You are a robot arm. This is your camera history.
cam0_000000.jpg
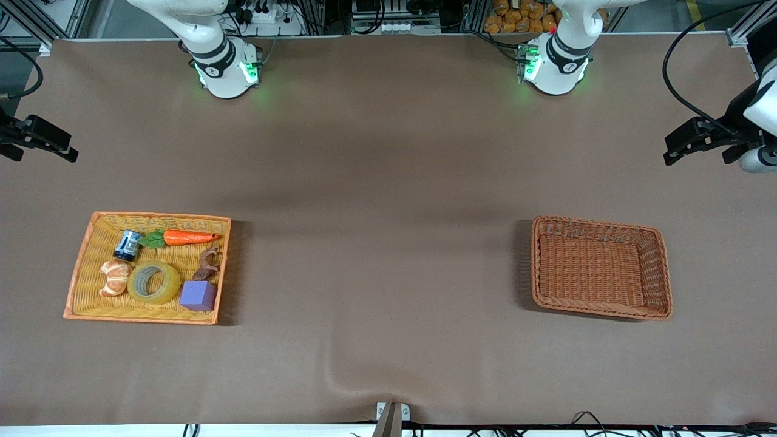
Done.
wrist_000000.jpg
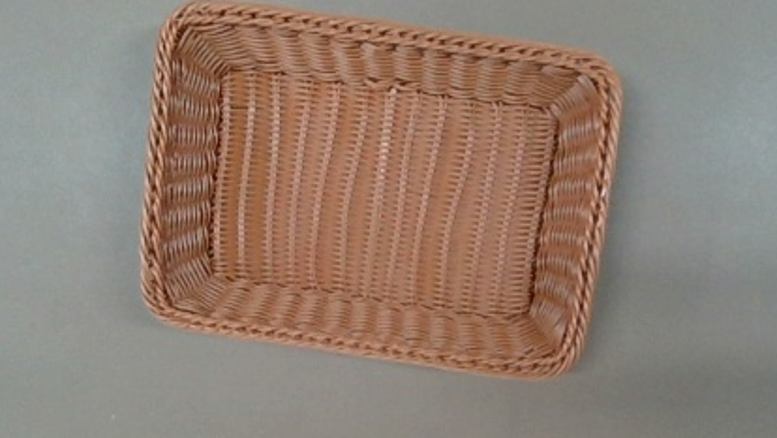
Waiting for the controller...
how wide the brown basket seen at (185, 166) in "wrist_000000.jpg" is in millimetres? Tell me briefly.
Width-wise, the brown basket seen at (185, 166) in "wrist_000000.jpg" comes in at 243 millimeters.
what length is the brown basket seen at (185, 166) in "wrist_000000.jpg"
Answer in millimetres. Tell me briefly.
Measured end to end, the brown basket seen at (185, 166) in "wrist_000000.jpg" is approximately 346 millimeters.
